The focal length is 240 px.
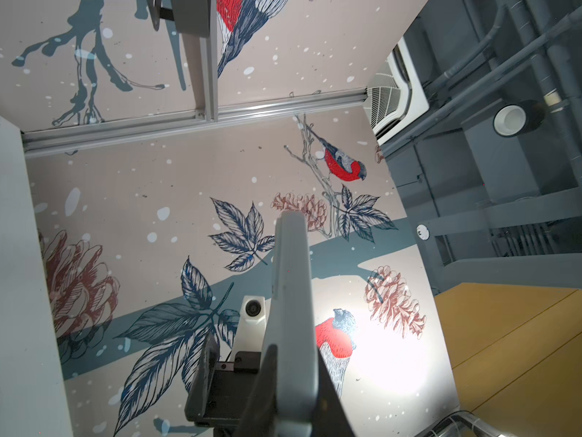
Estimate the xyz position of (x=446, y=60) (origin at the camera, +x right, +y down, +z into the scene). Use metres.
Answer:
(1.263, -1.196, 1.970)

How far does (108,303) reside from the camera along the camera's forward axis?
576 mm

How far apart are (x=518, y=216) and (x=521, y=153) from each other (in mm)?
398

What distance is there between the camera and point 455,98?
1803mm

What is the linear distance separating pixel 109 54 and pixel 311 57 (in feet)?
1.47

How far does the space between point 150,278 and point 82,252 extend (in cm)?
16.3

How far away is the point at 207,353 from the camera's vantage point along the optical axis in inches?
9.74

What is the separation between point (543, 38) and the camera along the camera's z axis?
1.29 metres

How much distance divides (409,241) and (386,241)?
3.31 inches

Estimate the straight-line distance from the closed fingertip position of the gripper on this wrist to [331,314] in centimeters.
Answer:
64.4

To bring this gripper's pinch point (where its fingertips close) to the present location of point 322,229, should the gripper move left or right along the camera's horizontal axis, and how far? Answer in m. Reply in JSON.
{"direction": "right", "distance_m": 0.092}

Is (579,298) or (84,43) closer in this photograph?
(84,43)

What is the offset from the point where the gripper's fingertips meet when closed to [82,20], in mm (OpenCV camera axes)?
(-337, -348, 293)

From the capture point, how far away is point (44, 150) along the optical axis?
1.937 ft

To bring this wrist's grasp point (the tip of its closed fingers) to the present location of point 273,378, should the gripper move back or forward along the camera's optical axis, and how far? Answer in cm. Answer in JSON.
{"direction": "back", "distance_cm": 2.3}

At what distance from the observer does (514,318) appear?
122.1cm

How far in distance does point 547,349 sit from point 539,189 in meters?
1.05

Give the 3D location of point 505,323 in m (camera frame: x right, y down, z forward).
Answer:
(1.039, 0.474, 1.197)

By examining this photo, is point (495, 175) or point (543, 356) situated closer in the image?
point (543, 356)

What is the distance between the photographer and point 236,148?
0.72 metres

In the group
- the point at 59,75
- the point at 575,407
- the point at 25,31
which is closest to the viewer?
the point at 25,31

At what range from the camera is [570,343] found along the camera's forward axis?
1065 millimetres

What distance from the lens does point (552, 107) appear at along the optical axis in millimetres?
1351

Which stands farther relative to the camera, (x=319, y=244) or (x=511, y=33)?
(x=511, y=33)

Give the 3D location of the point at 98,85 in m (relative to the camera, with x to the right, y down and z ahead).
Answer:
(-0.403, -0.262, 0.509)

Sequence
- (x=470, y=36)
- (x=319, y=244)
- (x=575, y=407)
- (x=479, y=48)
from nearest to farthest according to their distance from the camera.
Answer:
(x=319, y=244) → (x=575, y=407) → (x=479, y=48) → (x=470, y=36)

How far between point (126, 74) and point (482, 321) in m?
1.74
